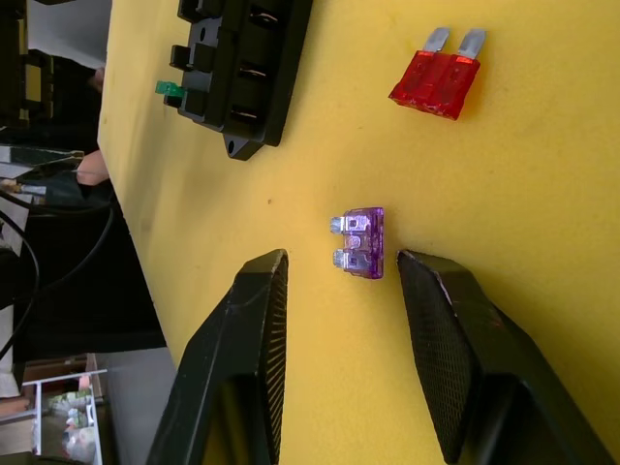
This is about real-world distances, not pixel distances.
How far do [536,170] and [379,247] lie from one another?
41mm

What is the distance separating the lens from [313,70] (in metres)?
0.131

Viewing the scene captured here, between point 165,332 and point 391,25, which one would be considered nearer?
point 391,25

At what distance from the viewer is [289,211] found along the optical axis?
14.0 centimetres

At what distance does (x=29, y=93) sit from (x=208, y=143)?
0.371ft

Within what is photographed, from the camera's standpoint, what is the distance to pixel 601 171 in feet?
0.213

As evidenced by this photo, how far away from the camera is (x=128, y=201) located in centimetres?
35.7

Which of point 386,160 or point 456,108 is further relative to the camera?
point 386,160

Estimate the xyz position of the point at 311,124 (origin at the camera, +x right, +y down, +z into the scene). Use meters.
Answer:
(0.000, -0.037, 0.132)

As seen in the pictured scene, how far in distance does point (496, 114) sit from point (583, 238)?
0.100 feet

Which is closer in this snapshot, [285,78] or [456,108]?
[456,108]

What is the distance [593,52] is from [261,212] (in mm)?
117

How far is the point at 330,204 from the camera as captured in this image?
0.399 feet

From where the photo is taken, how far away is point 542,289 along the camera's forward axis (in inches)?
2.80

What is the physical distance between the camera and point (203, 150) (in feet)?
0.681

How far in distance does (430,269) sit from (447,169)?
1.05 inches

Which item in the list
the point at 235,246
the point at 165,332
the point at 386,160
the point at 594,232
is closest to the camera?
the point at 594,232

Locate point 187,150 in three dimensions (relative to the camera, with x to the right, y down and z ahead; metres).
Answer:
(-0.075, -0.048, 0.229)

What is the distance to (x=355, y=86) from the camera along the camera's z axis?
4.54 inches

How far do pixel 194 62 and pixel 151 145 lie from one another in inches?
7.57

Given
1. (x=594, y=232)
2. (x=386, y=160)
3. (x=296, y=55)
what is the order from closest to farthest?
(x=594, y=232)
(x=386, y=160)
(x=296, y=55)

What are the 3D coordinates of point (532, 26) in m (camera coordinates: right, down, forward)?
(0.044, -0.041, 0.075)

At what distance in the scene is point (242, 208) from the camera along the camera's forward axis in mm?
169
